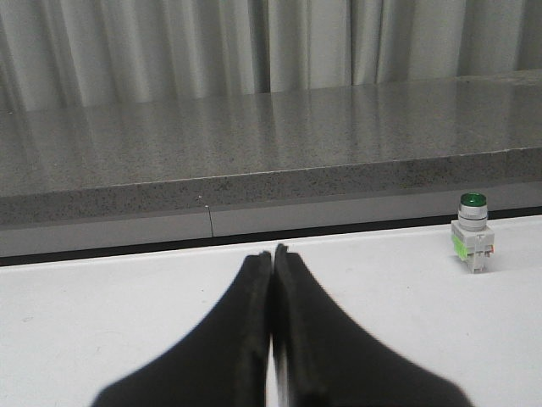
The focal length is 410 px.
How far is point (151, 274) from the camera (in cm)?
49.4
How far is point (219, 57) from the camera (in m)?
1.06
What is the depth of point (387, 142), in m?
0.58
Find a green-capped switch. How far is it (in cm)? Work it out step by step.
Pixel: (472, 246)
Edge pixels: (463, 194), (480, 270)
Span in the image = √((480 − 463)² + (270 − 194)²) = 78 px
Physical span ≈ 8.3 cm
Depth = focal length × physical span / span in the image = 410 × 8.3 / 78 = 43.6 cm
